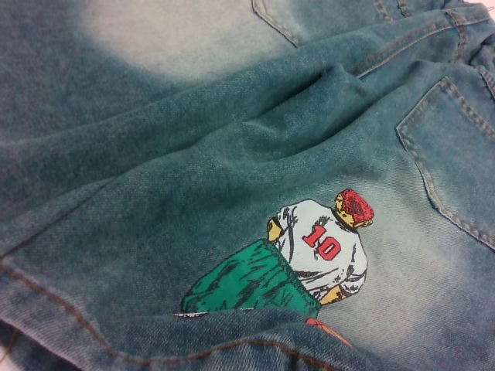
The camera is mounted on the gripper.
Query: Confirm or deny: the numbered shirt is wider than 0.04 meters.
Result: Yes
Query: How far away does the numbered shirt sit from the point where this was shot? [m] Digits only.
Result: 0.253
